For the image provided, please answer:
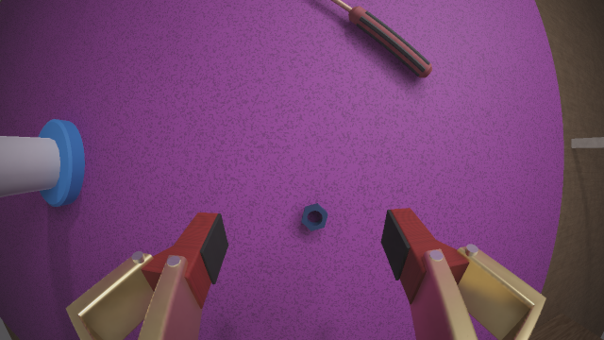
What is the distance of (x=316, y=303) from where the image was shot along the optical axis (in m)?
0.171

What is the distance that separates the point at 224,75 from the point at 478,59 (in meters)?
0.216

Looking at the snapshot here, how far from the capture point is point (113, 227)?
0.563ft

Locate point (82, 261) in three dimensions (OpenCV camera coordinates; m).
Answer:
(-0.239, 0.099, 0.175)

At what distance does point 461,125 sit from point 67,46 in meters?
0.421

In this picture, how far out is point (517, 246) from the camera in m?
0.167

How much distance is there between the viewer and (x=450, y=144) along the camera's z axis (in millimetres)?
164

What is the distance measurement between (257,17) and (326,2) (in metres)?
0.056

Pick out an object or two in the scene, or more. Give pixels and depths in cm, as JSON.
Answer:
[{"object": "nut", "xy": [318, 223], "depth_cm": 16.3}, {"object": "screwdriver", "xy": [388, 39], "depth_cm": 14.8}]

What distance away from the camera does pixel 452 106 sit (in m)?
0.163

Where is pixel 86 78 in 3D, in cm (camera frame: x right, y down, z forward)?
(-21.9, -9.3, 16.6)

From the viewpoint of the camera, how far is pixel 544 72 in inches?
6.21

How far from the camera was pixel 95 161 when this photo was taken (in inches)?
6.66

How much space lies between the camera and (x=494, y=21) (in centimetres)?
15.7

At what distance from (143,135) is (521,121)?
1.107 ft
